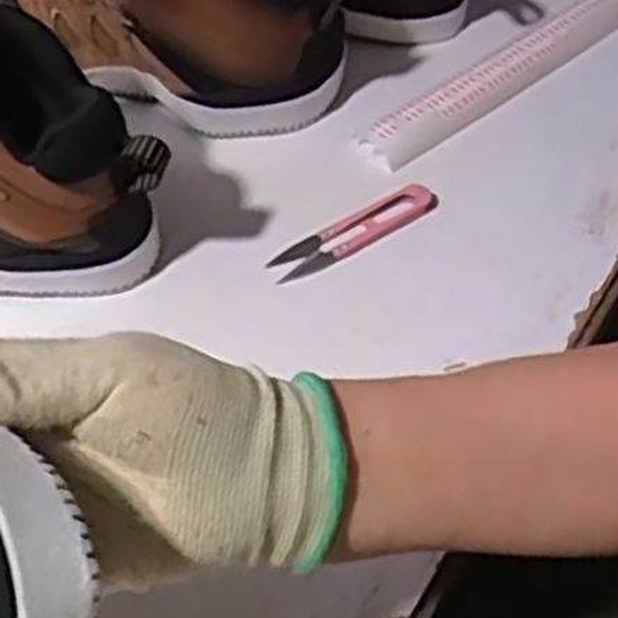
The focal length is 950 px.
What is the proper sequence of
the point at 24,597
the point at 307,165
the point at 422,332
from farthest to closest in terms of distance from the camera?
the point at 307,165
the point at 422,332
the point at 24,597

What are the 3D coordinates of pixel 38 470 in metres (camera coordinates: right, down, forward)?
(-0.072, 0.043, 0.264)

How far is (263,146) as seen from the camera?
583mm

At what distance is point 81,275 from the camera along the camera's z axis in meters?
0.511

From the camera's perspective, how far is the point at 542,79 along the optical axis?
0.592m

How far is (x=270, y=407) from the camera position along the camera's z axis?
0.987ft

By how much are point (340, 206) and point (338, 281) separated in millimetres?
56

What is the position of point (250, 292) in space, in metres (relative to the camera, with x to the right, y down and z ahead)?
(-0.031, -0.010, 0.523)

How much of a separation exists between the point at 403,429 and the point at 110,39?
36.2 centimetres

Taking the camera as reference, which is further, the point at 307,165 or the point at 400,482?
the point at 307,165

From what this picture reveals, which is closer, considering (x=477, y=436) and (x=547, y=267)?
(x=477, y=436)

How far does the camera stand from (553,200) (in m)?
0.548

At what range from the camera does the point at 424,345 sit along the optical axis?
0.508 m

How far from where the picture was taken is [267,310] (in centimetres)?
51.9

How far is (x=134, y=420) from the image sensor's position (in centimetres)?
28.1

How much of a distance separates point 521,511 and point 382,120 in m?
0.305

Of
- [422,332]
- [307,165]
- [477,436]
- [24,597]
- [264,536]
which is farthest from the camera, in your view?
[307,165]

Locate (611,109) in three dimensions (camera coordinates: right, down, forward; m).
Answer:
(0.192, -0.127, 0.584)

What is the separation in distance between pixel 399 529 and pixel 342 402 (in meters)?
0.047

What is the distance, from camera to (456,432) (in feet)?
1.077

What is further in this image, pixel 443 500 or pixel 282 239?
pixel 282 239

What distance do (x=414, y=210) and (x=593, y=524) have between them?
0.241 meters
